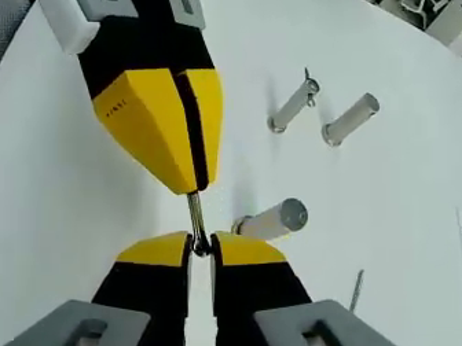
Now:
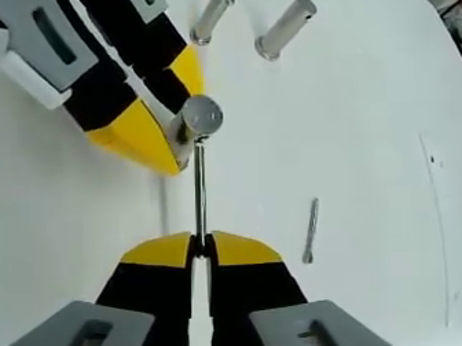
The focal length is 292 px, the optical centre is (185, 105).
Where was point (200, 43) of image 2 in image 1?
[275, 131]
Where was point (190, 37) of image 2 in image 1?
[267, 123]
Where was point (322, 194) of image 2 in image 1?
[367, 265]
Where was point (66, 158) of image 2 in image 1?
[162, 232]
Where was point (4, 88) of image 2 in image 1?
[103, 162]
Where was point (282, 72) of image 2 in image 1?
[343, 157]
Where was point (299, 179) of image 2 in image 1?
[349, 253]
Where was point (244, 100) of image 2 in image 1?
[311, 185]
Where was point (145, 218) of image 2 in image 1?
hidden
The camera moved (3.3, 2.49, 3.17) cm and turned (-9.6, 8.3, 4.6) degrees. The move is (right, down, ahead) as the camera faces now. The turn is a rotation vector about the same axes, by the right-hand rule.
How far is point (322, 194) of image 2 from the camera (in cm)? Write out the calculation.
Same point in image 1: (367, 265)
Lens distortion: too large to triangulate
Estimated depth: about 20.7 cm
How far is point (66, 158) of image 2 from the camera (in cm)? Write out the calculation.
Same point in image 1: (162, 232)
Lens distortion: too large to triangulate
Estimated depth: about 16.2 cm
